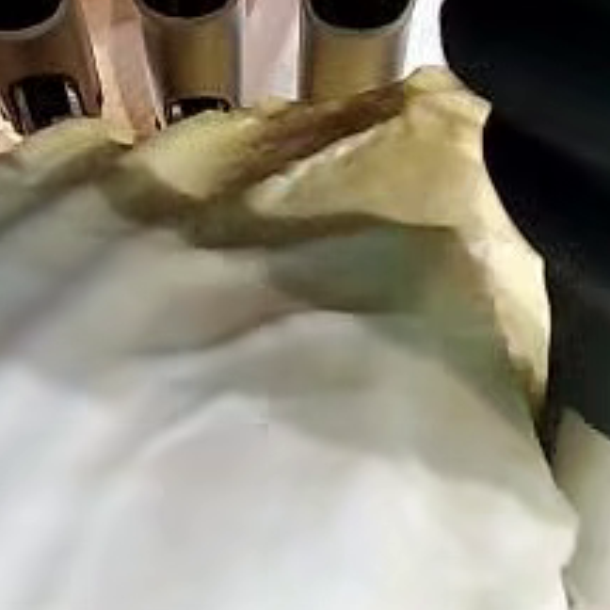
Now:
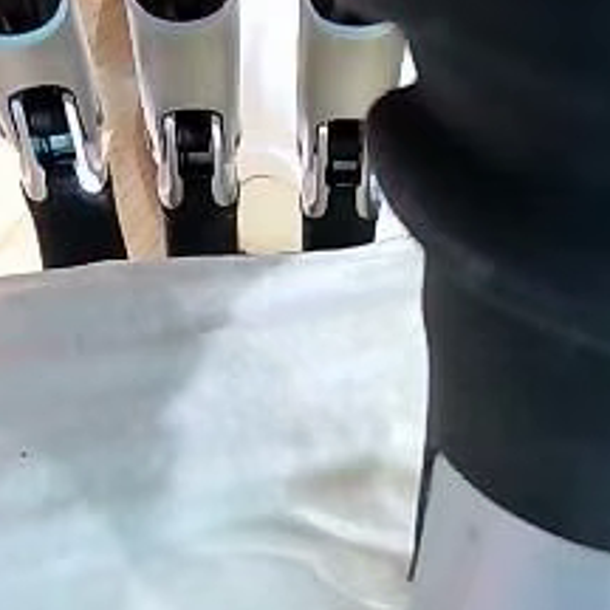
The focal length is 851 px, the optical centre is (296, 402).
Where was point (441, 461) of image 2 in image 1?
on the gripper
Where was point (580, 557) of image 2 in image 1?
on the gripper
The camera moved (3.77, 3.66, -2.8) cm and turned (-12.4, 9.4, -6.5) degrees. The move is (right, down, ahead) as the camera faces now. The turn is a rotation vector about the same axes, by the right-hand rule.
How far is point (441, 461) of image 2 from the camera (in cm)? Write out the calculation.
Same point in image 1: it moves with the camera, so can't triangulate
Depth by eye ≈ 7.4 cm
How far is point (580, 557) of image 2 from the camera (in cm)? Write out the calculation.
Same point in image 1: it moves with the camera, so can't triangulate
Depth by eye ≈ 7.0 cm
